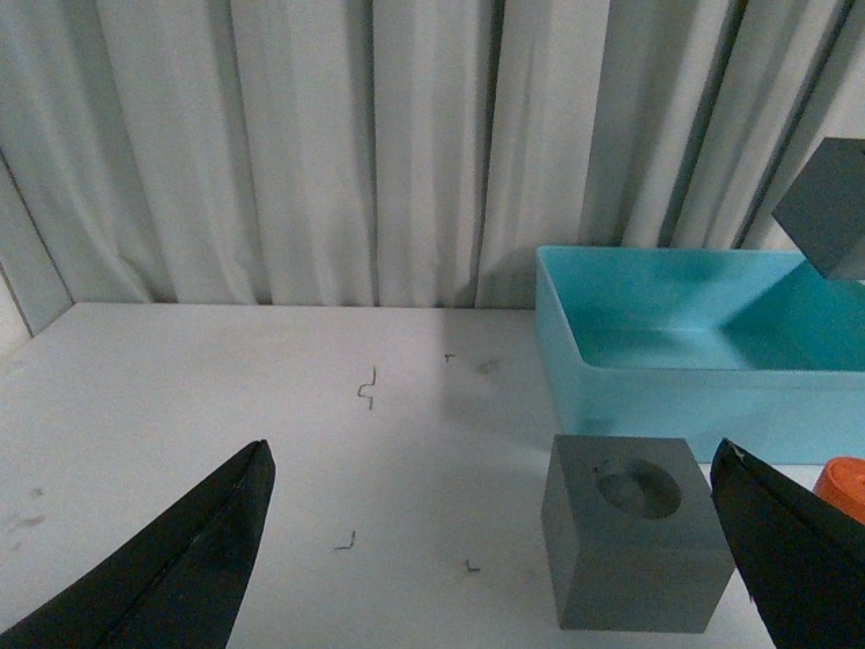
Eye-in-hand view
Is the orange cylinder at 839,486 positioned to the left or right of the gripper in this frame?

right

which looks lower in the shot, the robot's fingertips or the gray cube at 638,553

the gray cube at 638,553

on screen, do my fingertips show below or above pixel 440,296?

below

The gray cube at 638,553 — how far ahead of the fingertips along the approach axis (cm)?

11.3 cm

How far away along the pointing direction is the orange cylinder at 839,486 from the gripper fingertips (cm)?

15.8 cm

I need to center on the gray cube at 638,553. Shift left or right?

right

